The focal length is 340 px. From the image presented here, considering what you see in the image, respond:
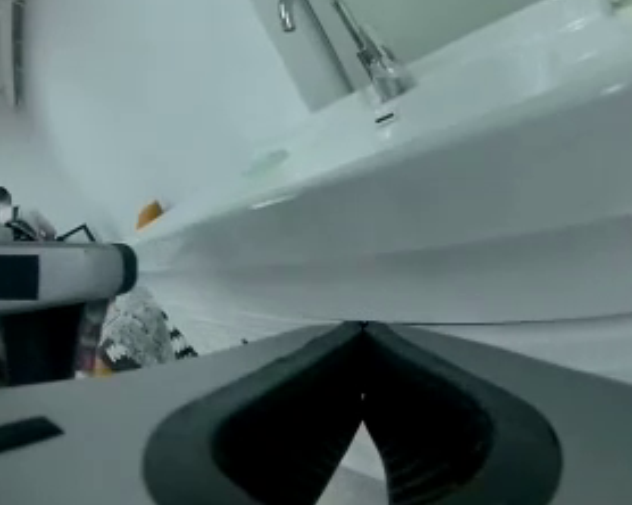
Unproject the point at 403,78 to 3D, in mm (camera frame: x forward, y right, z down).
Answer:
(534, 151, -302)

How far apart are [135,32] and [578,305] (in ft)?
4.679

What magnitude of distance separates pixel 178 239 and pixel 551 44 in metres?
0.517

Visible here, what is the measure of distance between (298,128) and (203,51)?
40.0cm

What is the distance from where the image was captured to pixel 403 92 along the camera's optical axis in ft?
1.794

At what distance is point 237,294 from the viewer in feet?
1.406

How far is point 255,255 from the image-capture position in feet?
0.836

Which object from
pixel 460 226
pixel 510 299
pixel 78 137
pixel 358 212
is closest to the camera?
pixel 460 226

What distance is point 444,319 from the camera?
235mm

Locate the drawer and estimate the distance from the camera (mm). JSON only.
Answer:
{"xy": [626, 349], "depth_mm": 161}

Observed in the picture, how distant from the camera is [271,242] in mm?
229

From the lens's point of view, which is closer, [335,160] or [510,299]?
[510,299]

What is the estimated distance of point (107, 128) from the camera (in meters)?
1.626

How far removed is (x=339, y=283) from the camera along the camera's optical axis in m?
0.277

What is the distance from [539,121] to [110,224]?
2.920m

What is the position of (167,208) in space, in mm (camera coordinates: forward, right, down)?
(1663, -735, -193)

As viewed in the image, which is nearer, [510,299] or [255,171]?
[510,299]

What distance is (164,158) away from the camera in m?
1.379
